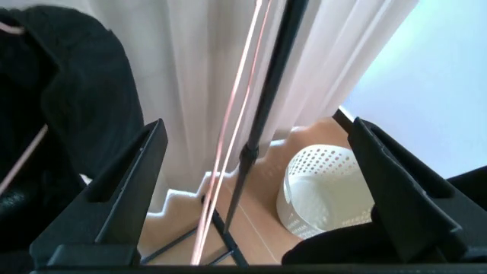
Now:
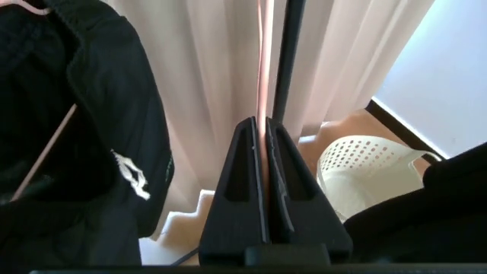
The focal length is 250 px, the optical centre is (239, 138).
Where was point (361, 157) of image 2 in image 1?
[326, 165]
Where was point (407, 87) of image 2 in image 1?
[371, 101]
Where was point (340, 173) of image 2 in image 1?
[305, 178]
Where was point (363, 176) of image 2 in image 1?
[326, 181]
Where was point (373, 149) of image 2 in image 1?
[337, 158]
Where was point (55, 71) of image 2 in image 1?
[28, 90]
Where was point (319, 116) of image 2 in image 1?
[291, 121]
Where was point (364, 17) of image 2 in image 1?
[339, 36]
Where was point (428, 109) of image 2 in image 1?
[387, 123]
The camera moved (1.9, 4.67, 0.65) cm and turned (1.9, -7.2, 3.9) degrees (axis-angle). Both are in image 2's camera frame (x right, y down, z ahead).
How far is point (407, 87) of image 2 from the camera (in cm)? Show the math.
Same point in image 1: (371, 101)
Lens distortion: small
Corrected for the turn = (371, 101) rotated by (-1.9, 7.2, -3.9) degrees = (411, 96)
Disparity in y = 96 − 87 = 9 px, too small to triangulate
Depth ≈ 124.5 cm
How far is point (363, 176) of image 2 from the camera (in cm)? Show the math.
Same point in image 1: (326, 181)
Lens distortion: small
Corrected for the turn = (326, 181) rotated by (-1.9, 7.2, -3.9) degrees = (367, 185)
Disparity in y = 185 − 176 = 9 px, too small to triangulate
Depth ≈ 124.6 cm
